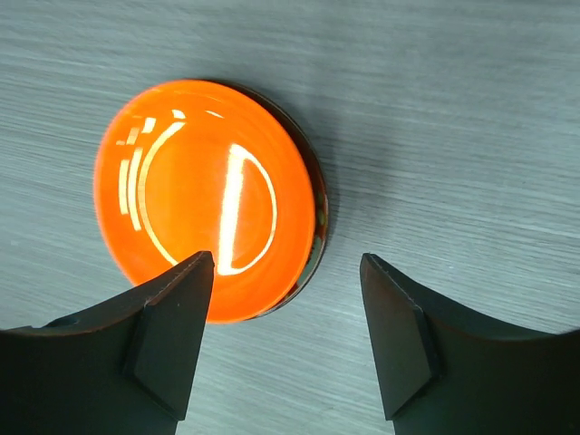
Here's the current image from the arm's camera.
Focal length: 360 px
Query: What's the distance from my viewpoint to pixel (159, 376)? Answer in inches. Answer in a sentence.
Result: It's about 3.6 inches away.
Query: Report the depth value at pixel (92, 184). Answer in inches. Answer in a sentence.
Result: It's 10.7 inches away.
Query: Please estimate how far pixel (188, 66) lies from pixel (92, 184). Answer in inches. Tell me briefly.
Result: Around 4.7 inches.
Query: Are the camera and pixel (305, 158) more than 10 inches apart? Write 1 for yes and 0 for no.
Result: 0
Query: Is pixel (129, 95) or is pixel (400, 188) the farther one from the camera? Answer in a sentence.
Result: Pixel (129, 95) is further.
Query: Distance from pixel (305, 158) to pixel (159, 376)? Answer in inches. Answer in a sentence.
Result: My estimate is 5.2 inches.
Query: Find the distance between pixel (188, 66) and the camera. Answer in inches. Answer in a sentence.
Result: It's about 9.0 inches away.
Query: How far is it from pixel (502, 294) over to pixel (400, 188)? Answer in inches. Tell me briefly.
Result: Just about 3.5 inches.
